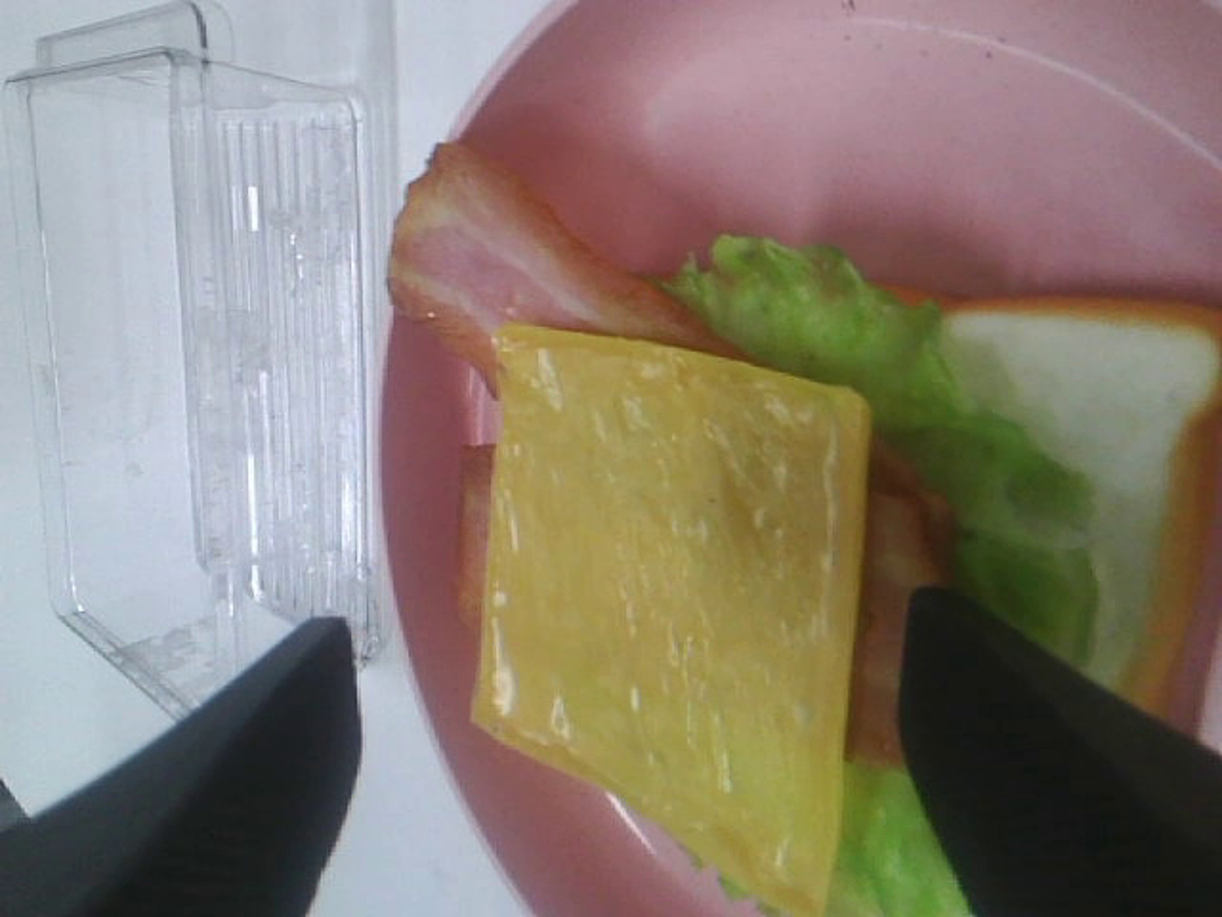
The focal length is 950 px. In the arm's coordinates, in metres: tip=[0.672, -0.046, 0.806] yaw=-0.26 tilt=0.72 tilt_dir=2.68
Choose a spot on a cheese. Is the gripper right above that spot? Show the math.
Cheese: pixel (659, 595)
Spot straight below the gripper: (767, 582)
Error right in the picture ≈ -0.020 m
Error up in the picture ≈ -0.009 m
Picture right, in the arm's axes = (cos(yaw), sin(yaw)) = (cos(-0.26), sin(-0.26)) = (0.966, -0.257)
Picture up, in the arm's axes = (-sin(yaw), cos(yaw)) = (0.257, 0.966)
Move = error right * picture right + error up * picture up = -0.020 * (0.966, -0.257) + (-0.009) * (0.257, 0.966) = (-0.022, -0.004) m
Goal = tip + move = (0.672, -0.046) + (-0.022, -0.004) = (0.650, -0.050) m
Length of the move = sqrt((-0.022)^2 + (-0.004)^2) = 0.022 m
Lined up (within 0.02 m)? 0.022 >= 0.02, so no
